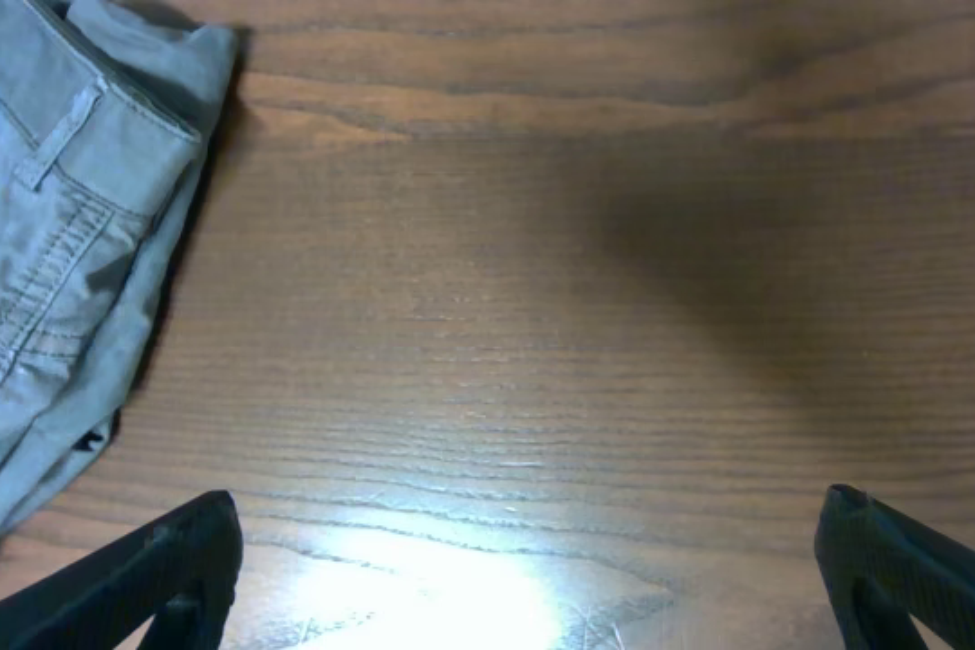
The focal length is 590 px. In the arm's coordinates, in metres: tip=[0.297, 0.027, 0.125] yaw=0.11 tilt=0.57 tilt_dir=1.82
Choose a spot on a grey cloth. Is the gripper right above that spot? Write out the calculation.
Grey cloth: at (89, 87)
Spot straight below the gripper: (555, 458)
Gap right in the image ~ -0.177 m
Gap up in the image ~ 0.140 m
Image right, in the arm's axes = (cos(yaw), sin(yaw)) = (cos(0.11), sin(0.11)) = (0.994, 0.110)
Image up, in the arm's axes = (-sin(yaw), cos(yaw)) = (-0.110, 0.994)
Move = gap right * image right + gap up * image up = -0.177 * (0.994, 0.110) + 0.140 * (-0.110, 0.994) = (-0.191, 0.120) m
Target = tip + move = (0.297, 0.027) + (-0.191, 0.120) = (0.106, 0.147) m
Length of the move = sqrt((-0.191)**2 + 0.120**2) = 0.226 m
Lined up (within 0.02 m)? 0.226 >= 0.02, so no
